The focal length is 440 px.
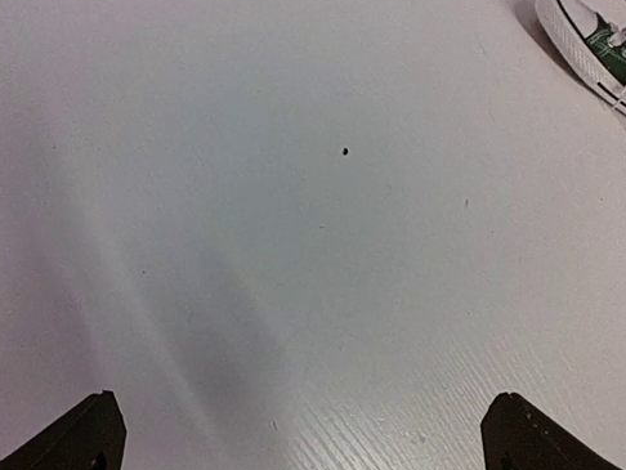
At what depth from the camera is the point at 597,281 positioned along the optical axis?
26.6cm

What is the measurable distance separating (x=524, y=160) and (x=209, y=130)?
21.6cm

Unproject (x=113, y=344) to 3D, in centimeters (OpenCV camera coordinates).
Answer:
(-9.5, 5.4, 19.3)

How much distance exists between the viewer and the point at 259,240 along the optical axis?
0.226m

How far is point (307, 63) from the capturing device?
27.1 centimetres

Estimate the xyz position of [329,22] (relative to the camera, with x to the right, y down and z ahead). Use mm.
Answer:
(12, -152, 289)

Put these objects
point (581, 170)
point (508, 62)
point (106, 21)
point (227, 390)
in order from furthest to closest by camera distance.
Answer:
1. point (508, 62)
2. point (581, 170)
3. point (106, 21)
4. point (227, 390)

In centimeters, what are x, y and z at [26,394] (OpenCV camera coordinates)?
(-13.9, 8.1, 17.4)

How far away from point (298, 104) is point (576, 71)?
27.5 cm

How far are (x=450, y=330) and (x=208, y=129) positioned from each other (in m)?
0.177

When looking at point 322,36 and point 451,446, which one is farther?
point 322,36

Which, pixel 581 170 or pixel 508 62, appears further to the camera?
pixel 508 62

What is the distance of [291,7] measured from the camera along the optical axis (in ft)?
0.941

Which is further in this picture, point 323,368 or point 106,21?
point 106,21

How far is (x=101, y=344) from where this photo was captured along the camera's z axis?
19.1 cm

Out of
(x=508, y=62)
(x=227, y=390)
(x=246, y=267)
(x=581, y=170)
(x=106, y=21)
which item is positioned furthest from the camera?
(x=508, y=62)

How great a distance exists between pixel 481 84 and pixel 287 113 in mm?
156

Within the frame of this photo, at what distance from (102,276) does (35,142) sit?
93 millimetres

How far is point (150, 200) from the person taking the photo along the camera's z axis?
22.0cm

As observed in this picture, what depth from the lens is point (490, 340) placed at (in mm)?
235

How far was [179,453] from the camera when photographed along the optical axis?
7.22 inches

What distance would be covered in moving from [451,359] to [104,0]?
0.325 metres

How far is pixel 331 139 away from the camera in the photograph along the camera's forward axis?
25.6cm
